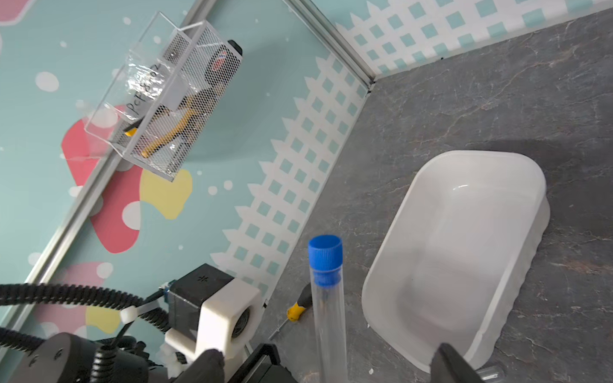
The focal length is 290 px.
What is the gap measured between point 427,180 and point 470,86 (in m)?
0.217

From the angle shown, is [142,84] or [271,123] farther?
[271,123]

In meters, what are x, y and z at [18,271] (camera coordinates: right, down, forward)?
(-0.521, 0.138, 0.544)

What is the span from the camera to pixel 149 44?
0.566 meters

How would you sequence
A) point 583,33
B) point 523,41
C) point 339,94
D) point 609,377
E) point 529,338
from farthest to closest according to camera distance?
point 339,94, point 523,41, point 583,33, point 529,338, point 609,377

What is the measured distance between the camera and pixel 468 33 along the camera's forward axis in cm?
56.6

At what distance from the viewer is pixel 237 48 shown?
1.835 ft

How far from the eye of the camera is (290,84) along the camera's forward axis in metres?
0.753

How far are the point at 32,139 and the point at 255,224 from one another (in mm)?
438

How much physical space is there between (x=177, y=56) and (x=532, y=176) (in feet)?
1.904

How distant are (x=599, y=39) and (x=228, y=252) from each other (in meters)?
0.755

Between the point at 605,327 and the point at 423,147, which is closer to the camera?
the point at 605,327

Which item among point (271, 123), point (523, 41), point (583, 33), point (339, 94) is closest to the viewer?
point (583, 33)

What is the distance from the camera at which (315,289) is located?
12.9 cm

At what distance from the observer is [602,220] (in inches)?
10.85

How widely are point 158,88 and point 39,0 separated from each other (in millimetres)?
227

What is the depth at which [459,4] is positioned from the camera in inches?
20.93

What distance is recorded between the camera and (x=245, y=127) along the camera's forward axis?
71.2 centimetres

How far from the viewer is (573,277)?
27.3cm

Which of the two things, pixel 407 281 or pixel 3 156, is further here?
pixel 3 156

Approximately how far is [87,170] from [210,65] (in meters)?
0.306

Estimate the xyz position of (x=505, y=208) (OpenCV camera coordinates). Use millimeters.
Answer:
(258, 21, 354)

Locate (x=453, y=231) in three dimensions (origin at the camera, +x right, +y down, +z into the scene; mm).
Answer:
(212, 53, 397)
